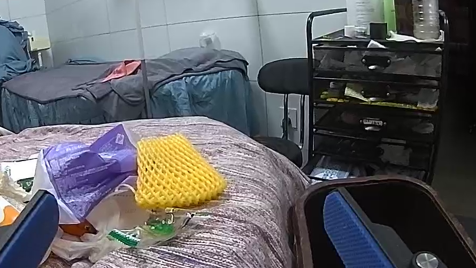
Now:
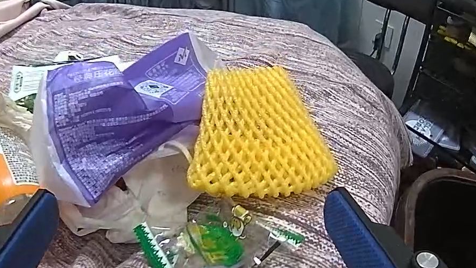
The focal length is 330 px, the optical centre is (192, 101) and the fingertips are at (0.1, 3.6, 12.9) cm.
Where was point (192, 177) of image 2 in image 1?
[138, 198]
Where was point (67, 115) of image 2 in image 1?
[60, 170]
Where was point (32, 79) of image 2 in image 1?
[18, 170]
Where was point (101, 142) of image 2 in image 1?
[80, 187]
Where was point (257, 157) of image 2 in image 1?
[174, 181]
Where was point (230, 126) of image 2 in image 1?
[155, 167]
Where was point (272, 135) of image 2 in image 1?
[181, 169]
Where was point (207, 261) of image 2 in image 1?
[156, 237]
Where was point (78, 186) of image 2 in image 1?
[71, 210]
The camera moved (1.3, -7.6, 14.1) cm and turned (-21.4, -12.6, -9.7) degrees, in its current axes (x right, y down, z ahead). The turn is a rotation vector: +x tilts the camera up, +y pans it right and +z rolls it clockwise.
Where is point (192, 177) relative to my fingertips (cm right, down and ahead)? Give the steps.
Match in image 1: (138, 198)
Lens distortion: small
Corrected for the turn = (138, 198) rotated by (21.4, 12.6, 9.7) degrees = (208, 68)
Disparity in y = 68 − 177 = -109 px
Pixels from centre = 68 − 101 = -33 px
Depth = (focal length × move down − pixels from centre × move ahead) / disparity = (330 × (-7.6) − (-33) × 14.1) / (-109) = (-2508 − (-465.3)) / (-109) = -2042.7 / (-109) = 18.7 cm
Right of the camera = (x − centre x) × depth / focal length = (192 − 192) × 18.7 / 330 = 0.0 cm
Down from the camera = (y − centre y) × depth / focal length = (177 − 101) × 18.7 / 330 = 4.3 cm
Offset = (right, down, depth) − fingertips = (0.0, 4.3, 18.7) − (0.1, 3.6, 12.9) = (-0.1, 0.7, 5.8) cm
Between the fingers? no
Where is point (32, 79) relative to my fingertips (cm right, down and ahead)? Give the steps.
Match in image 1: (18, 170)
Lens distortion: too large to triangulate
Estimated depth ≈ 29.1 cm
Right of the camera ≈ -15.3 cm
Down from the camera ≈ -2.1 cm
Offset = (right, down, depth) − fingertips = (-15.3, -2.1, 29.1) − (0.1, 3.6, 12.9) = (-15.4, -5.7, 16.2) cm
Between the fingers? no
